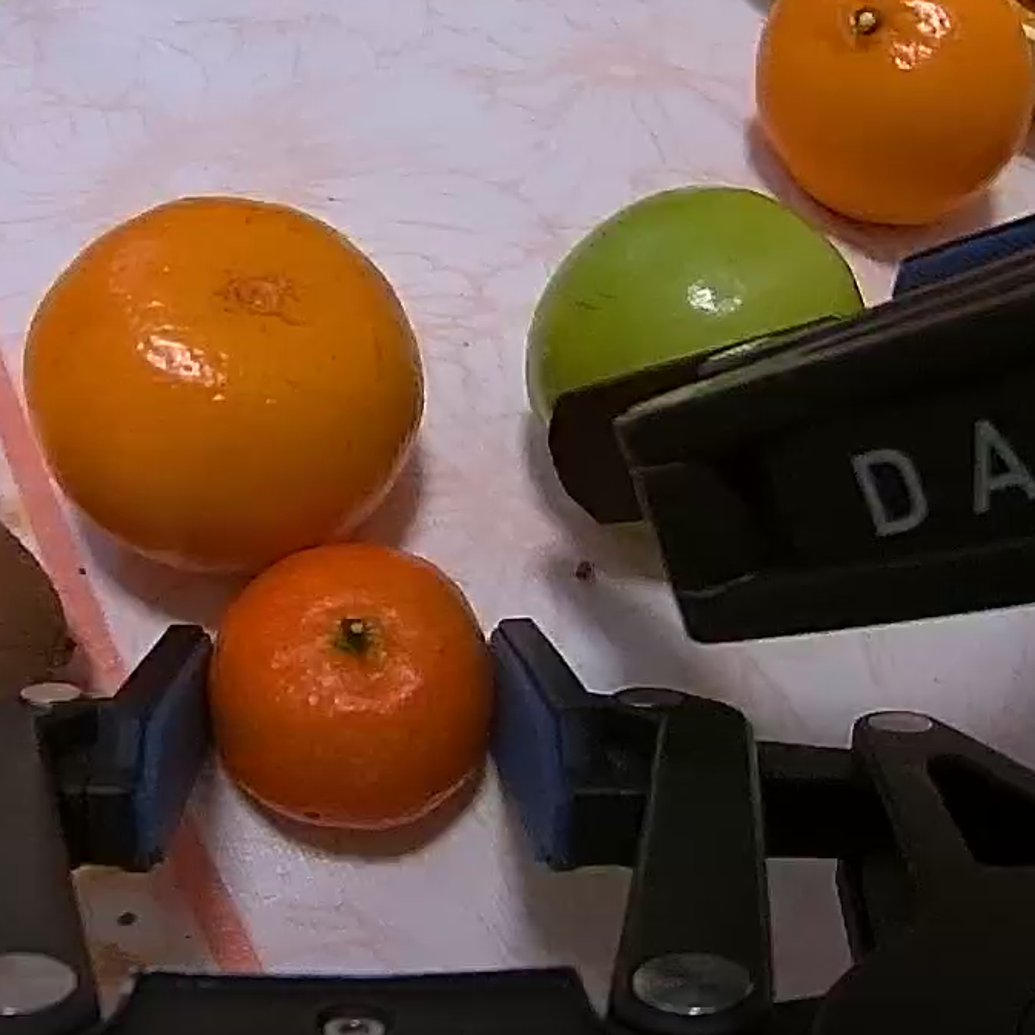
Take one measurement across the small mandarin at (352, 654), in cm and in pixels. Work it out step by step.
True size ≈ 3.7 cm
Opposite edges: (352, 544), (352, 834)
Size in the image = 834 − 544 = 290 px
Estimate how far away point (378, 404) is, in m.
0.160
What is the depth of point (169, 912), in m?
0.145
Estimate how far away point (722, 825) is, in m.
0.082
